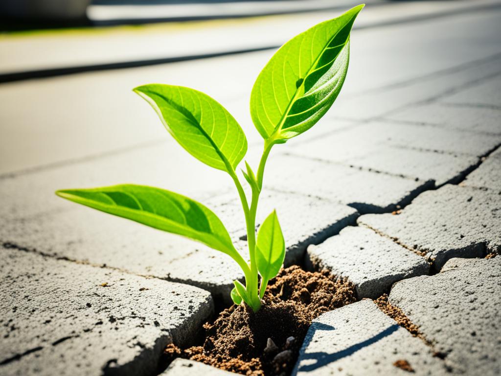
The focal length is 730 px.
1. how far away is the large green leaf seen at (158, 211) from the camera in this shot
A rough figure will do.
30 centimetres.
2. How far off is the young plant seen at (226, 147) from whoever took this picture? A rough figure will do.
32 centimetres.
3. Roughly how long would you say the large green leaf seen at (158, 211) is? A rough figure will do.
7 centimetres.
